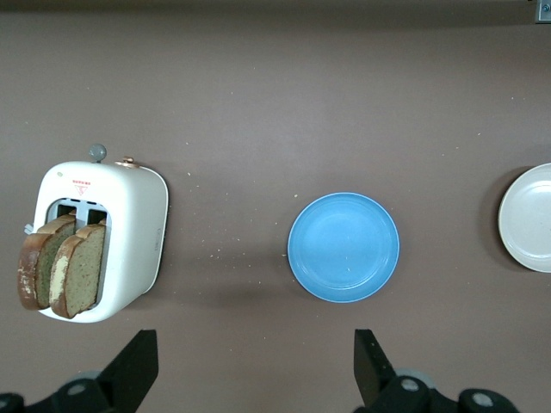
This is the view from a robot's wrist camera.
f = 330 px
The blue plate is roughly 19.9 cm across.
